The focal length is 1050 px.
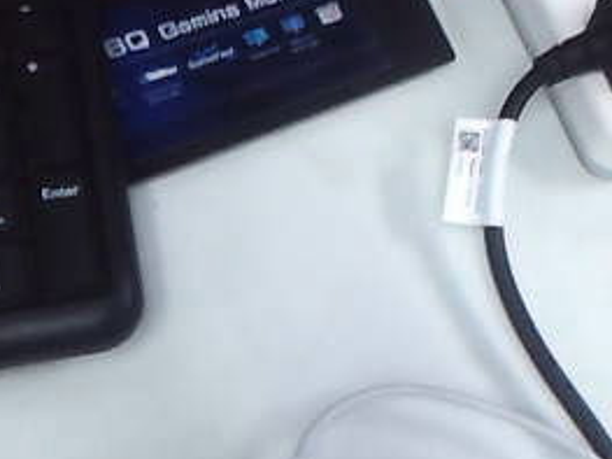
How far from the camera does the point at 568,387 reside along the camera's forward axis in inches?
12.83

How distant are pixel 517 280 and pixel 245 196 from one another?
9.6 cm

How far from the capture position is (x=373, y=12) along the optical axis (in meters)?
0.390

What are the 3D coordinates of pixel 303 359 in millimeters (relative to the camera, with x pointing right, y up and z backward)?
(-1, -41, -333)

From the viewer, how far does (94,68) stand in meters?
0.327

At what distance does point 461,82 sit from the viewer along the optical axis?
0.389m

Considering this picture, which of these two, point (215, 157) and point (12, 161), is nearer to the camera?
point (12, 161)

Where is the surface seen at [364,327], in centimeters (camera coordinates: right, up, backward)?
(1.9, -3.2, -34.0)

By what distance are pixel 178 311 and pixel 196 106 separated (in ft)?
0.239

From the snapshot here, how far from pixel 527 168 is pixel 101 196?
0.500ft

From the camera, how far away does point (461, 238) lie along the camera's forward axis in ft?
1.175

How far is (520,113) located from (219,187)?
103 millimetres

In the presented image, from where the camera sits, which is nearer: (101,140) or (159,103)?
(101,140)

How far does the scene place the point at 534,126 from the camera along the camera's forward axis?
1.252 ft

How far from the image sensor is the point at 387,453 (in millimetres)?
321

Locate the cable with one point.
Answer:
[517,413]

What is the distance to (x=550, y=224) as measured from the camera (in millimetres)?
364
